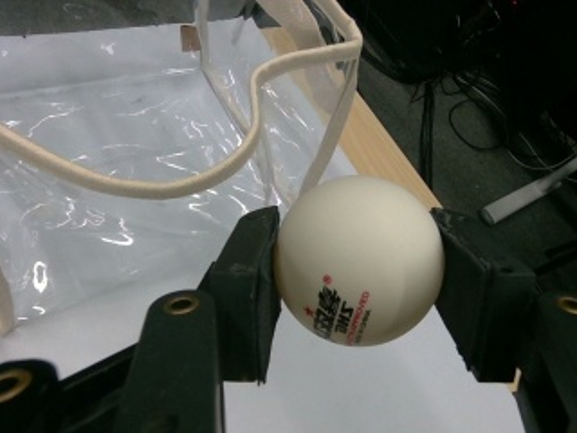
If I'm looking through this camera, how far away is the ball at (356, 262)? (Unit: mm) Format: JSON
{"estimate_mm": 76}
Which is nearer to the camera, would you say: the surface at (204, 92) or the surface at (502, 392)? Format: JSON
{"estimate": "surface at (502, 392)"}
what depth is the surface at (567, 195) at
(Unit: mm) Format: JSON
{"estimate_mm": 1508}
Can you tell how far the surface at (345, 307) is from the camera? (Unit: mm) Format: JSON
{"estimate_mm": 77}
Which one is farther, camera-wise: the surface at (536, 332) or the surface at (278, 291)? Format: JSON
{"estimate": "surface at (278, 291)"}
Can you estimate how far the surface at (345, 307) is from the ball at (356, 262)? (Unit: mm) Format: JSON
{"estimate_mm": 9}
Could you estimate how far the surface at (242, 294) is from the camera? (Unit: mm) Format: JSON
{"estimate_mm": 71}
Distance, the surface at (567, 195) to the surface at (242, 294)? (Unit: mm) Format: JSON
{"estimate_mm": 1844}
